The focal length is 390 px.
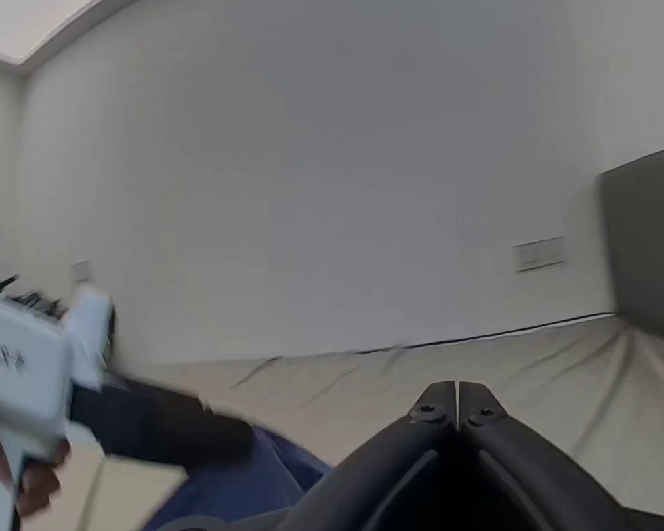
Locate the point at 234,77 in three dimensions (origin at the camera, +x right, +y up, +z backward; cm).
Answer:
(-45.0, 75.2, -148.2)

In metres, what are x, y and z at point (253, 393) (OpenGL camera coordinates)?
(-0.262, -0.398, -1.186)

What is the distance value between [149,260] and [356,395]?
117.5 centimetres

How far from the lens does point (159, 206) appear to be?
164.8 cm

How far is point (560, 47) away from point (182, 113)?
1.583 m

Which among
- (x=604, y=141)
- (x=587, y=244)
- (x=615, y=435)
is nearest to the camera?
(x=615, y=435)

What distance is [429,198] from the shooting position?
1.286 m

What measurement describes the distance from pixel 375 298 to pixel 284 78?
3.010 ft

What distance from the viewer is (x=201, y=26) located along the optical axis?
152.3 cm

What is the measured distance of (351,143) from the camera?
1.352 metres

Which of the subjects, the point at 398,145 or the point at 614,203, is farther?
the point at 398,145

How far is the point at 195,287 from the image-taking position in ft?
5.316

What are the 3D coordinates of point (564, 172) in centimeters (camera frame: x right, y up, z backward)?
(79.4, 32.1, -112.5)

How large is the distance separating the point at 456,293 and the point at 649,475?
95.5 cm

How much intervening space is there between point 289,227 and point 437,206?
555 millimetres

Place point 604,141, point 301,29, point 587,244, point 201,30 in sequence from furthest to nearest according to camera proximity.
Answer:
1. point 201,30
2. point 301,29
3. point 587,244
4. point 604,141

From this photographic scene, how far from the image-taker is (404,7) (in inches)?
48.72

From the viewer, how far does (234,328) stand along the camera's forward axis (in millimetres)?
1579

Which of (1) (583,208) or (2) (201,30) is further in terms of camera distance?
(2) (201,30)

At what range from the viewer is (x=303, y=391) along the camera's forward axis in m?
1.142

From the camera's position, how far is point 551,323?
119.7 centimetres

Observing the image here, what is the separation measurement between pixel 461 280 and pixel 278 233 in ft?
2.306

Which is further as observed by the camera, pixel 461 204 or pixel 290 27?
pixel 290 27
